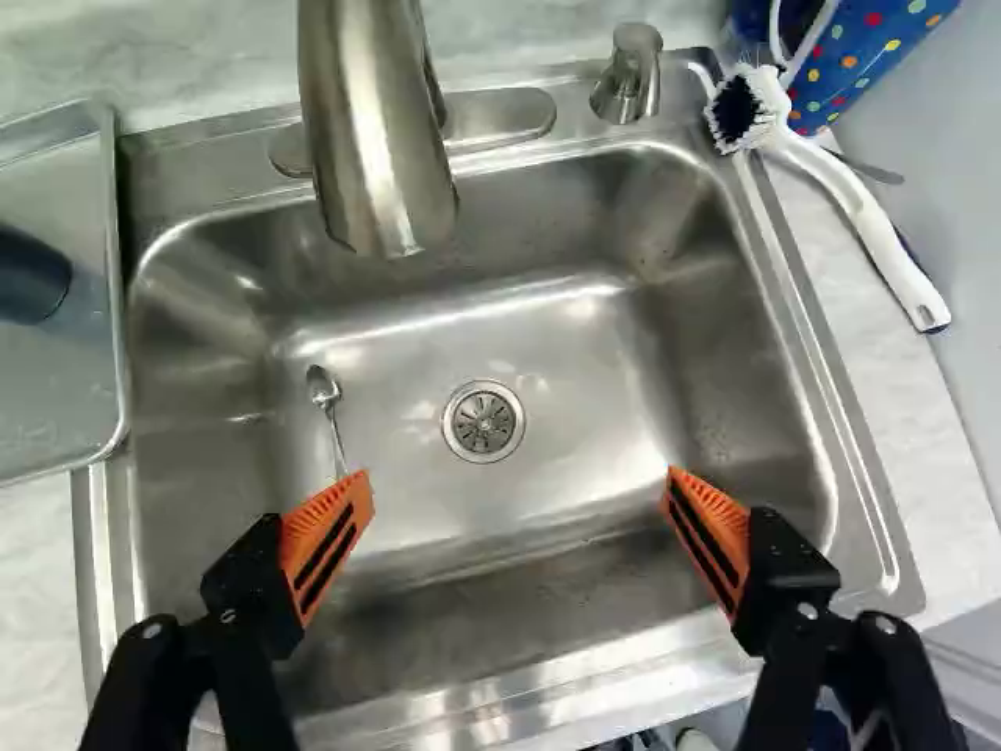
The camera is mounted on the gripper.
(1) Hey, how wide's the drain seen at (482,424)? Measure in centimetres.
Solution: Approximately 11.3 cm.
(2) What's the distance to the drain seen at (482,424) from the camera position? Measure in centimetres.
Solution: Approximately 51.4 cm.
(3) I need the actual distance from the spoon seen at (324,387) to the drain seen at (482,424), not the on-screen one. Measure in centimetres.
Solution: Approximately 21.4 cm.
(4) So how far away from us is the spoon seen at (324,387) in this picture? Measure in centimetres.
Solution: Approximately 49.4 cm.
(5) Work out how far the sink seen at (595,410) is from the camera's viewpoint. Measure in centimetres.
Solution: Approximately 51.8 cm.
